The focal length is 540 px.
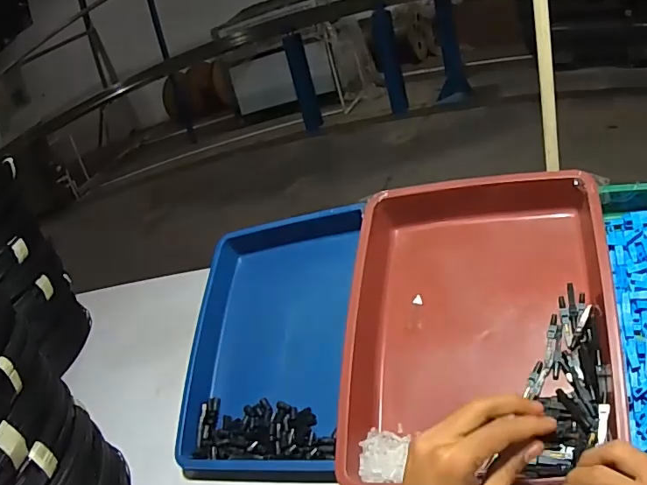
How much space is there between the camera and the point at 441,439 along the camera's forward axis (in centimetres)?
31.8

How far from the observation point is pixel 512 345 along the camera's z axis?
0.505 metres

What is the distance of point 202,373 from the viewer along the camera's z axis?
2.131 ft

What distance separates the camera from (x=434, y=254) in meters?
0.619

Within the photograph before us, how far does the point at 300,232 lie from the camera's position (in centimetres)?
69.4

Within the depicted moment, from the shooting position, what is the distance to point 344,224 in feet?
2.178

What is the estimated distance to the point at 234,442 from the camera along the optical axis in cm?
58.0

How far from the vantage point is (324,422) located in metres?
0.558

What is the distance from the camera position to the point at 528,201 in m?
0.675
